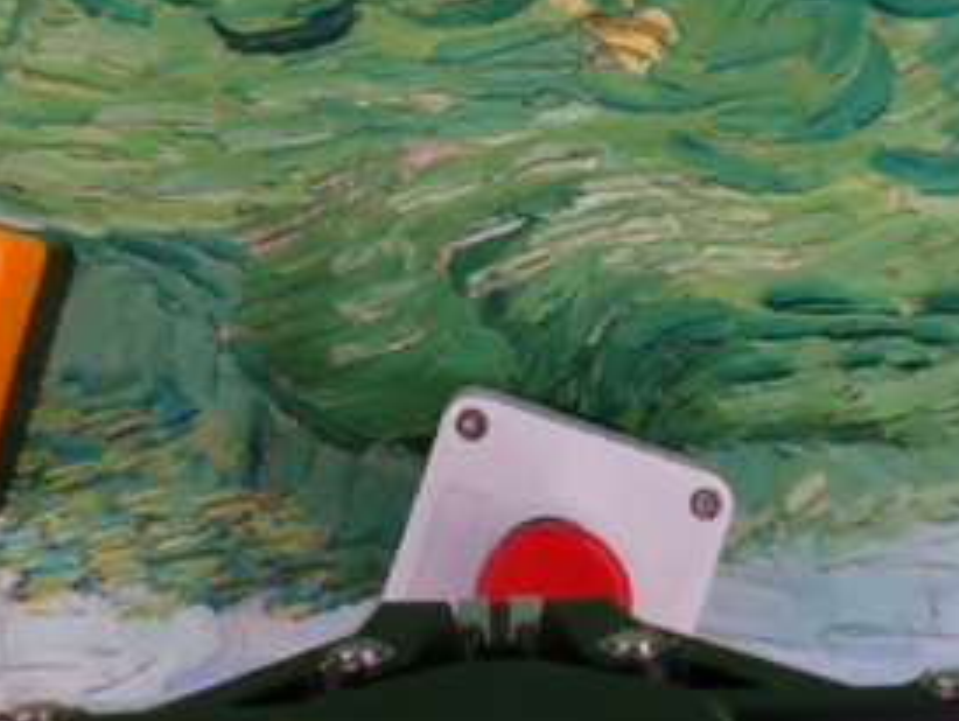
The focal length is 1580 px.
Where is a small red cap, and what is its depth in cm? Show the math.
Pixel: (551, 561)
Edges: (489, 558), (622, 565)
Apparent size = sqrt((622 - 489)^2 + (565 - 558)^2) = 133 px
Real size ≈ 2.9 cm
Distance from the camera = focal length * real size / apparent size = 1580 * 2.9 / 133 = 34.5 cm
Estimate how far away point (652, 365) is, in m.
0.439
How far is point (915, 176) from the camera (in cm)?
44.1
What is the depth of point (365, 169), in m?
0.442
